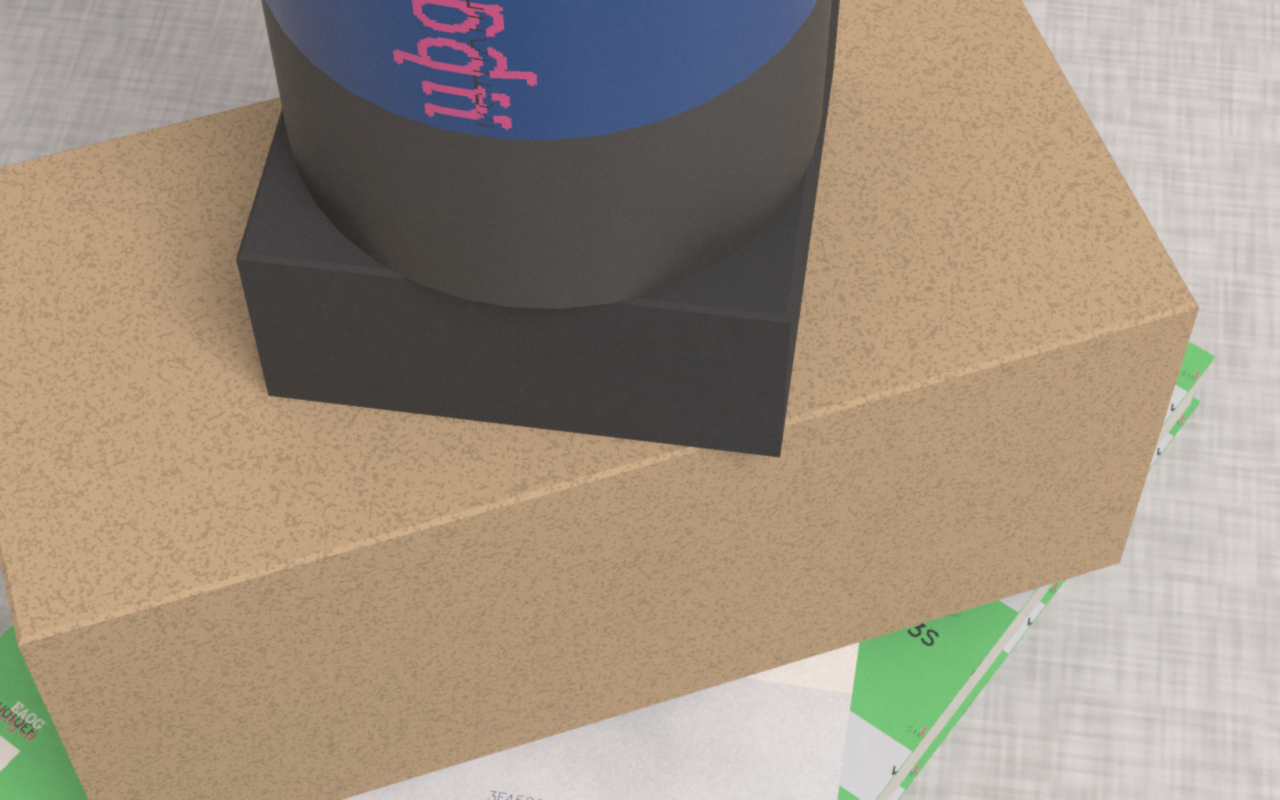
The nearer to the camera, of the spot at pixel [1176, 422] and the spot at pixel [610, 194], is the spot at pixel [610, 194].
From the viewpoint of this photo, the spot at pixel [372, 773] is 46.2 centimeters away.
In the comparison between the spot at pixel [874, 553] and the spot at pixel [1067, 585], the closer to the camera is the spot at pixel [874, 553].
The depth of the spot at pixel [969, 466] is 44.1 centimeters.
